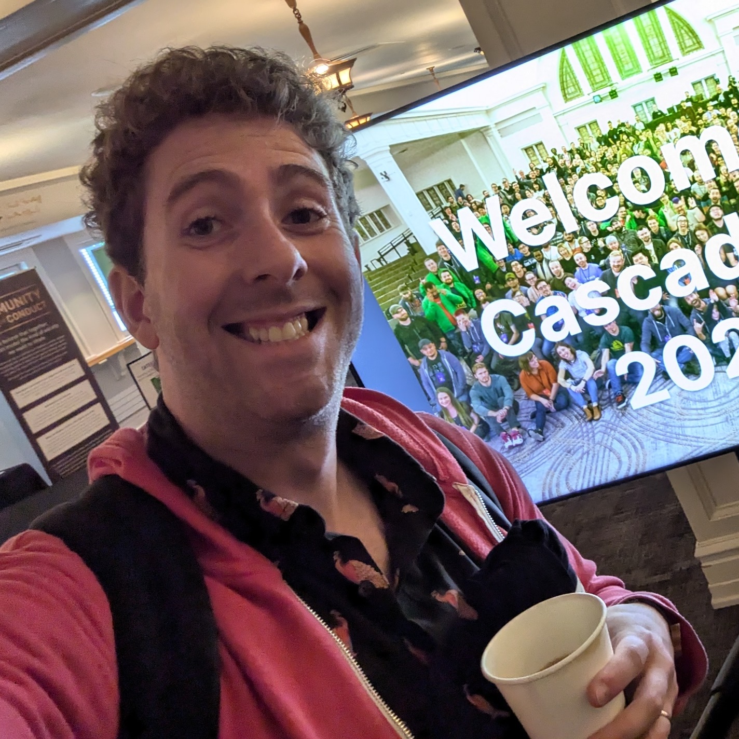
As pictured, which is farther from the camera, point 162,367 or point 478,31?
point 478,31

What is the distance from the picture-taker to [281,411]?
0.77 metres

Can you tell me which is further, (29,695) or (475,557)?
(475,557)

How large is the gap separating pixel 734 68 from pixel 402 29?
458 cm

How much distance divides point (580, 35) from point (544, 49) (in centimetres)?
9

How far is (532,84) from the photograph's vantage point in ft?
5.55

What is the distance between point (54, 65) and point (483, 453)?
12.1ft

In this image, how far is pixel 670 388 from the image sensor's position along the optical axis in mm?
1728

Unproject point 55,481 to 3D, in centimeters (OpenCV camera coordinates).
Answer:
(-154, 55, 332)

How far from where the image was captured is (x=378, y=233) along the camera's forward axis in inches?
73.1

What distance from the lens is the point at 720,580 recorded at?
2229 millimetres

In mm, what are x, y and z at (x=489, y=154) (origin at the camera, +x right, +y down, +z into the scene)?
(310, -555, 1745)

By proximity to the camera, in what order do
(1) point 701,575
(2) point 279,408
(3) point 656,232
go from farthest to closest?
1. (1) point 701,575
2. (3) point 656,232
3. (2) point 279,408

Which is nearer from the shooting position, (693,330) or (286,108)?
(286,108)

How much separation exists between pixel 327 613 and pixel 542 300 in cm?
125

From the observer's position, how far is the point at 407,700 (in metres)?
0.68

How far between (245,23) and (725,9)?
11.1 feet

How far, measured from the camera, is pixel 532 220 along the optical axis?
1744 millimetres

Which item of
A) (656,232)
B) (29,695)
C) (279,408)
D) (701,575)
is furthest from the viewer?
(701,575)

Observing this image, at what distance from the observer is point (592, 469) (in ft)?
6.05

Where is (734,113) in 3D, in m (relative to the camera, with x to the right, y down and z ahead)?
(0.85, -0.60, 1.58)

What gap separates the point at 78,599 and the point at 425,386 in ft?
4.52

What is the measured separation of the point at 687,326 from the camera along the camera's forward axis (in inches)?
66.9
